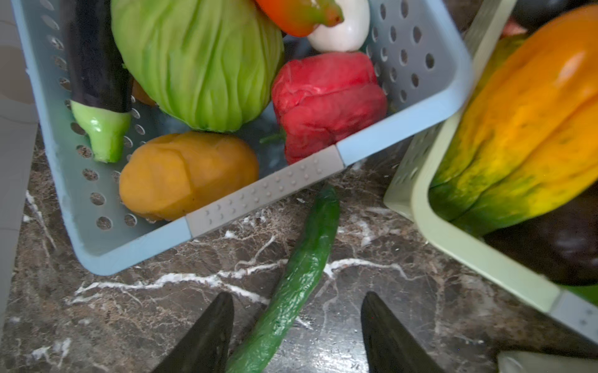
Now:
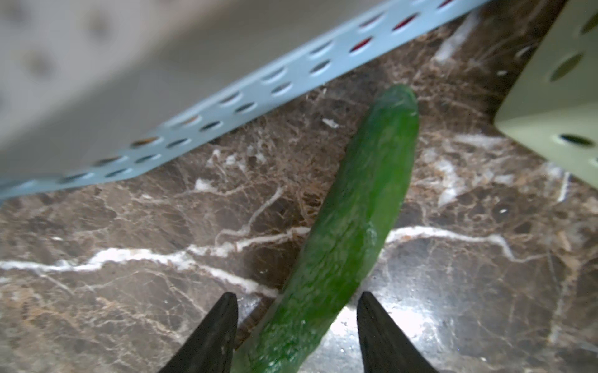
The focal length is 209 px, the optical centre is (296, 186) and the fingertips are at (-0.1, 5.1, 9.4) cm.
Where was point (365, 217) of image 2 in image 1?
[314, 252]
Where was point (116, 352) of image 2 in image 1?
[164, 347]
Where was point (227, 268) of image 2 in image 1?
[241, 285]
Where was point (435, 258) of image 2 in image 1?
[363, 278]
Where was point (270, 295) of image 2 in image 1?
[266, 303]
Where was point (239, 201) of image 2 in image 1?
[250, 243]
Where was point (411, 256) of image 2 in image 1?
[349, 277]
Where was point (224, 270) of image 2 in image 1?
[239, 287]
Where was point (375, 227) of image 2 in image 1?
[317, 258]
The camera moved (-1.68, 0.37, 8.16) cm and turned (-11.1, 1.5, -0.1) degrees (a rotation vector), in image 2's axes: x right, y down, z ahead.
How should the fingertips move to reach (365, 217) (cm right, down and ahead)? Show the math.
Same point in image 1: (314, 252)
Lens distortion: small
With the camera's turn undone = (314, 252) rotated by (11.1, -1.5, 0.1) degrees = (308, 209)
Parallax in x = 308 - 365 = -57 px
Pixels from centre = 308 - 296 = 12 px
Depth = (focal length × move right - pixels from centre × move ahead) / parallax = (209 × (-1.68) - 12 × 8.16) / (-57) = (-351.12 - 97.92) / (-57) = -449.04 / (-57) = 7.9 cm
Right of the camera = (x - centre x) × depth / focal length = (365 - 296) × 7.9 / 209 = 2.6 cm
Down from the camera = (y - centre y) × depth / focal length = (217 - 186) × 7.9 / 209 = 1.2 cm
Offset = (right, down, depth) - fingertips = (2.6, 1.2, 7.9) - (-0.1, 5.1, 9.4) = (2.7, -3.9, -1.5) cm
If I closed now, would that point be between the fingertips? no
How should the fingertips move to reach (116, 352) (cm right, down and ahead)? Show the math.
Same point in image 1: (164, 347)
Lens distortion: small
With the camera's turn undone = (164, 347) rotated by (11.1, -1.5, 0.1) degrees = (172, 292)
Parallax in y = 292 - 352 = -60 px
Pixels from centre = 292 - 186 = 106 px
Depth = (focal length × move down - pixels from centre × move ahead) / parallax = (209 × 0.37 - 106 × 8.16) / (-60) = (77.33 - 864.96) / (-60) = -787.63 / (-60) = 13.1 cm
Right of the camera ≈ -11.3 cm
Down from the camera ≈ 9.8 cm
Offset = (right, down, depth) - fingertips = (-11.3, 9.8, 13.1) - (-0.1, 5.1, 9.4) = (-11.2, 4.7, 3.7) cm
If I closed now, would that point be between the fingertips? no
